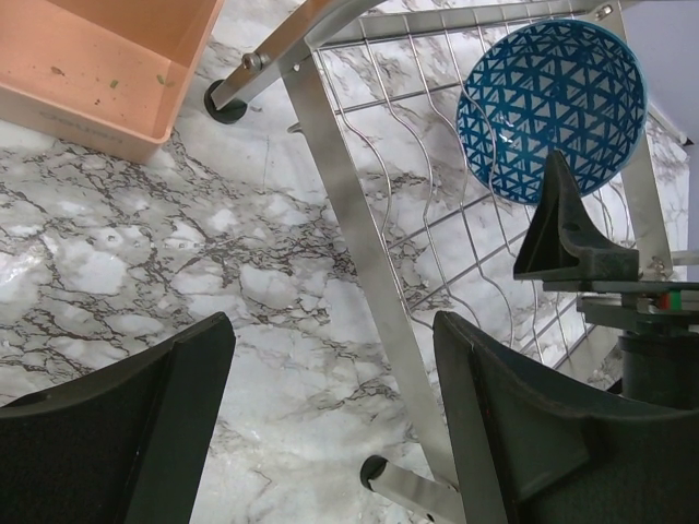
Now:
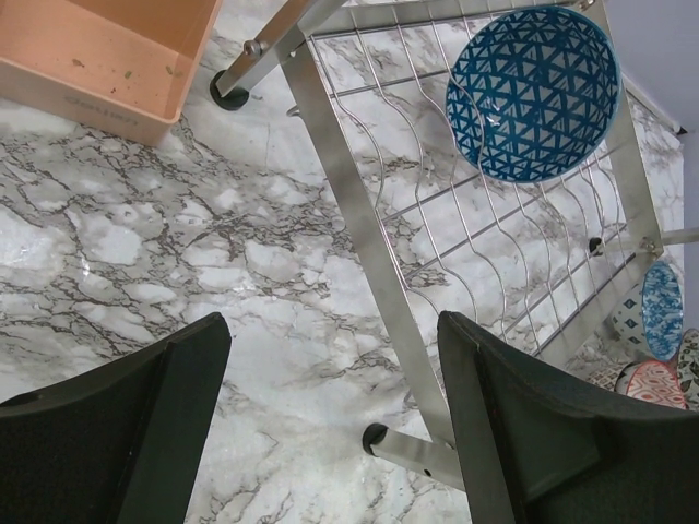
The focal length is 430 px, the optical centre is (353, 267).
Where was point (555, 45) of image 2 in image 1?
[576, 60]
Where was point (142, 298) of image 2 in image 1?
[126, 331]
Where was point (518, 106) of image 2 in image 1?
[532, 122]
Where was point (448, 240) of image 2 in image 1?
[453, 260]
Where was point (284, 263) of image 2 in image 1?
[281, 289]
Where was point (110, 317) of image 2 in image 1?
[90, 352]
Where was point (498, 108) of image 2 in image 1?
[511, 124]
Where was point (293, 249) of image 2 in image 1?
[291, 273]
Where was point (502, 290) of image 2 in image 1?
[508, 311]
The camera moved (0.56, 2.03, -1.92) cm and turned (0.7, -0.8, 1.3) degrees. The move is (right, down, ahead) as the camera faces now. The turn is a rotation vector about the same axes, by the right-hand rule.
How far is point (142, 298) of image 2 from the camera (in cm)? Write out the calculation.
Same point in image 1: (126, 331)
Lens distortion: small
Without the rotation = (126, 331) rotated by (-0.7, 0.8, -1.3) degrees = (135, 341)
Shift in y = 341 - 298 = 43 px
Pixels from centre = 341 - 267 = 74 px
Depth = (focal length · move down - pixels from centre · move ahead) / shift = (430 · 2.03 - 74 · (-1.92)) / 43 = (872.9 - (-142.08)) / 43 = 1014.98 / 43 = 23.6 cm
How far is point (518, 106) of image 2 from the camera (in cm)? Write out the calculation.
Same point in image 1: (532, 122)
Lens distortion: small
Without the rotation = (532, 122) rotated by (-0.7, 0.8, -1.3) degrees = (535, 123)
Shift in x = 535 - 518 = 17 px
Pixels from centre = 535 - 353 = 182 px
Depth = (focal length · move right - pixels from centre · move ahead) / shift = (430 · 0.56 - 182 · (-1.92)) / 17 = (240.8 - (-349.44)) / 17 = 590.24 / 17 = 34.7 cm
